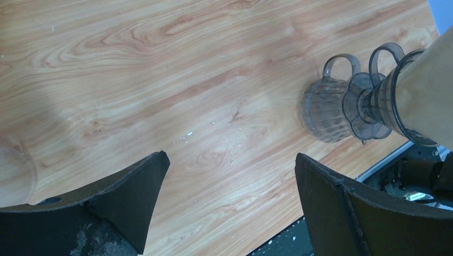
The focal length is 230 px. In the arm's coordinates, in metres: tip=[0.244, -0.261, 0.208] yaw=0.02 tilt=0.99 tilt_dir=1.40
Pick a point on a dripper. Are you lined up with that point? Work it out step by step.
Dripper: at (374, 101)
Where the gripper would land if lowered straight down: (191, 150)
Offset right in the image: about 0.191 m
Offset up in the image: about 0.060 m
Image right, in the arm's axes = (cos(yaw), sin(yaw)) = (cos(0.02), sin(0.02)) = (1.000, 0.020)
Image up, in the arm's axes = (-sin(yaw), cos(yaw)) = (-0.020, 1.000)
Move = offset right * image right + offset up * image up = 0.191 * (1.000, 0.020) + 0.060 * (-0.020, 1.000) = (0.190, 0.064) m
Goal = tip + move = (0.244, -0.261) + (0.190, 0.064) = (0.434, -0.197) m
Length of the move = sqrt(0.190^2 + 0.064^2) = 0.200 m
Lined up (within 0.02 m)? 0.200 >= 0.02, so no
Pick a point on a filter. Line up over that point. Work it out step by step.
Filter: at (432, 85)
Where the gripper would land if lowered straight down: (191, 150)
Offset right in the image: about 0.195 m
Offset up in the image: about 0.065 m
Image right, in the arm's axes = (cos(yaw), sin(yaw)) = (cos(0.02), sin(0.02)) = (1.000, 0.020)
Image up, in the arm's axes = (-sin(yaw), cos(yaw)) = (-0.020, 1.000)
Move = offset right * image right + offset up * image up = 0.195 * (1.000, 0.020) + 0.065 * (-0.020, 1.000) = (0.194, 0.069) m
Goal = tip + move = (0.244, -0.261) + (0.194, 0.069) = (0.438, -0.192) m
Length of the move = sqrt(0.194^2 + 0.069^2) = 0.206 m
Lined up before moving (within 0.02 m)? 0.206 >= 0.02, so no
